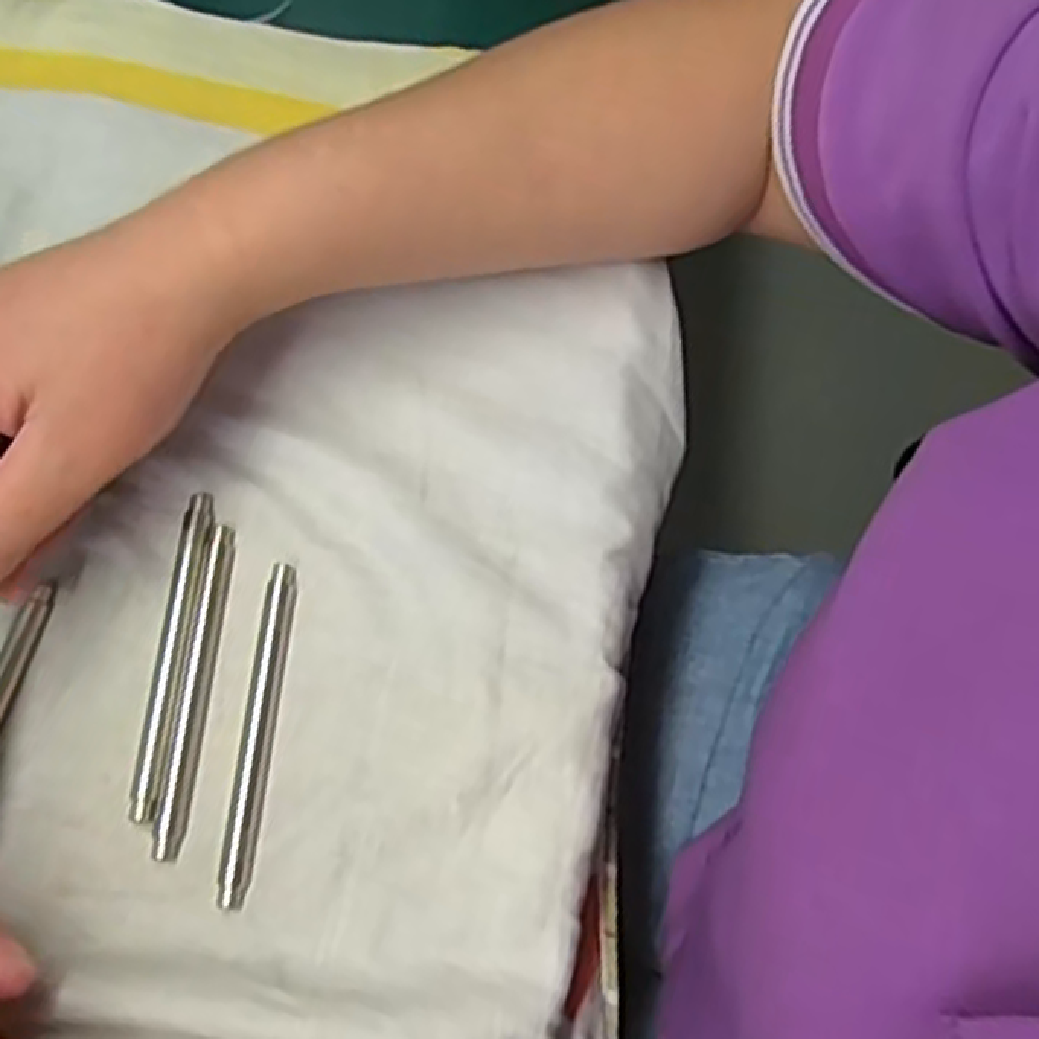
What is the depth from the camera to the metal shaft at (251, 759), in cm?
31.9
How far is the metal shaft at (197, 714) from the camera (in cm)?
32.3
